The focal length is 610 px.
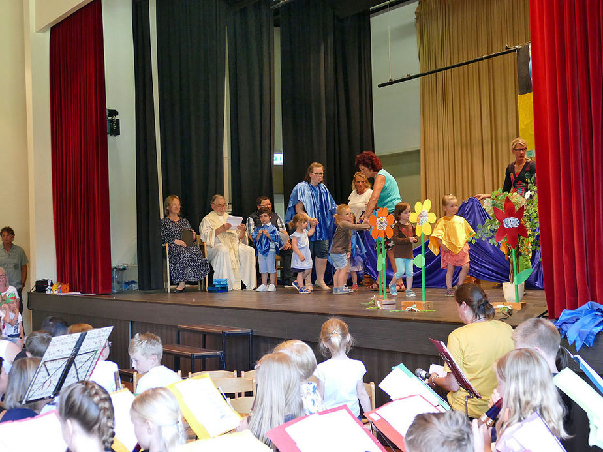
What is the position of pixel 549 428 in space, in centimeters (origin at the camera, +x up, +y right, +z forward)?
(-68, 83, 203)

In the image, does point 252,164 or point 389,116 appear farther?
point 389,116

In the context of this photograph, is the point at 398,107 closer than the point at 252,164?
No

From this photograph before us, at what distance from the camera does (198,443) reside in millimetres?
1820

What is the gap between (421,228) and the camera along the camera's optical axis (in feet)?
16.1

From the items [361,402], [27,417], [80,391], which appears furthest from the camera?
[361,402]

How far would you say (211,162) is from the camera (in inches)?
352

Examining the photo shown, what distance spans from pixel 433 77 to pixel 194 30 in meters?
4.59

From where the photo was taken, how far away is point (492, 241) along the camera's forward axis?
4914mm

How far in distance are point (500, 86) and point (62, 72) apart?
695 cm

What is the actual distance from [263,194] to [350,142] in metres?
1.94

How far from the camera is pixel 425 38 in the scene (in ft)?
36.7

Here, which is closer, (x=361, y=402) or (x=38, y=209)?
(x=361, y=402)

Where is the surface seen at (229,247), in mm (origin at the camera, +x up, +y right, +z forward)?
(-290, -970, 8180)

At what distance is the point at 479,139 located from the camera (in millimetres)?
10539

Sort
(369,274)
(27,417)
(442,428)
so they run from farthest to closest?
(369,274) → (27,417) → (442,428)

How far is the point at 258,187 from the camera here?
9242 mm

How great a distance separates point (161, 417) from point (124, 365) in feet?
17.2

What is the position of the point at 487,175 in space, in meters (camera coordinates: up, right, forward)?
(0.87, 3.17, 10.40)

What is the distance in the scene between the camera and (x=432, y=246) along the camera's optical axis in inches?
271

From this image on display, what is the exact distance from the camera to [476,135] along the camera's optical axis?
10562mm

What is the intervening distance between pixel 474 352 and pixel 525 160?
148 inches

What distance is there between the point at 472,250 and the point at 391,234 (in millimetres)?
2533
